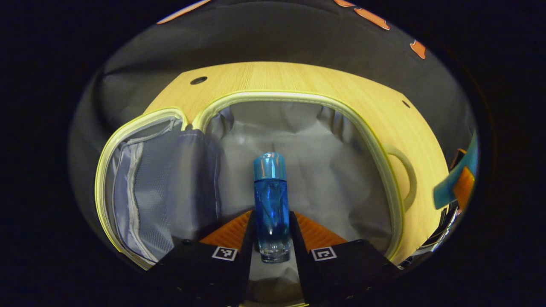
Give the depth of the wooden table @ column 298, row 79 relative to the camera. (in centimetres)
~37.1 cm
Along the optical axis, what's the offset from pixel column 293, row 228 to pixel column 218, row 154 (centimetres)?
~8.1 cm
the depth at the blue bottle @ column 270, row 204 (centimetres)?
~12.5 cm
